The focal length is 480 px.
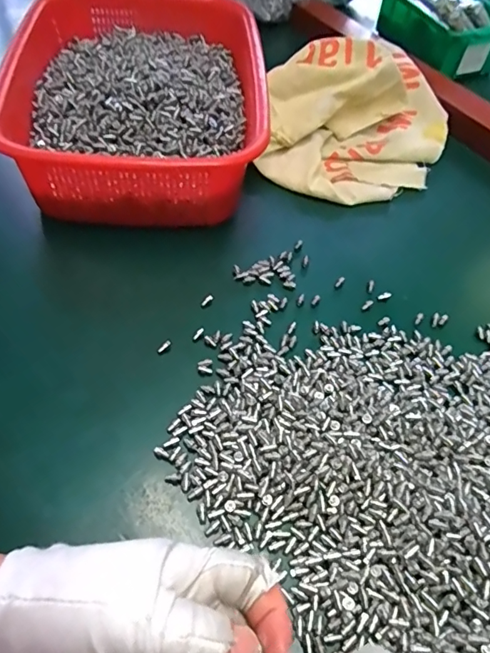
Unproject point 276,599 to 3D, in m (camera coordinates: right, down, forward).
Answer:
(0.014, 0.119, 0.195)

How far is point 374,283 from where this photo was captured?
38.2 centimetres

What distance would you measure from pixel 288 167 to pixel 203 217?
10.9cm

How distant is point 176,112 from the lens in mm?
409

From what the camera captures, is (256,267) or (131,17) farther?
(131,17)

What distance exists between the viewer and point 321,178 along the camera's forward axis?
0.451 metres

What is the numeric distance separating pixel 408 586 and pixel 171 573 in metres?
0.132

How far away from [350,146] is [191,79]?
0.527 ft

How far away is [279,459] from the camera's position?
0.886 feet

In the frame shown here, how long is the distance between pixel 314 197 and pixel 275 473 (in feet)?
0.898

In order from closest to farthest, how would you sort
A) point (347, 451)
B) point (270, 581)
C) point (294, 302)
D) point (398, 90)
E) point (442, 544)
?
point (270, 581), point (442, 544), point (347, 451), point (294, 302), point (398, 90)

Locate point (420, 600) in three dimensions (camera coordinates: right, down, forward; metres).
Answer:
(0.091, 0.142, 0.234)

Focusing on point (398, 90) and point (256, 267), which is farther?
point (398, 90)

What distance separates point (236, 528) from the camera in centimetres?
25.3

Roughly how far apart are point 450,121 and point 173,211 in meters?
0.319

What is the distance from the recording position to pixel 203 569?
0.642 feet

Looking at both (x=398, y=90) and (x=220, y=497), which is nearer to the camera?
(x=220, y=497)

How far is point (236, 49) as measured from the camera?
0.519 metres

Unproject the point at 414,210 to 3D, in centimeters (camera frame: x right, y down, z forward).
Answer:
(15.2, -10.2, 44.8)

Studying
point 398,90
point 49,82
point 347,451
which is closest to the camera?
point 347,451

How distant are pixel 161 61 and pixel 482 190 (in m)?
0.314

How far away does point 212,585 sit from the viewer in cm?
19.3

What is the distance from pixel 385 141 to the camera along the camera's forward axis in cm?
49.7
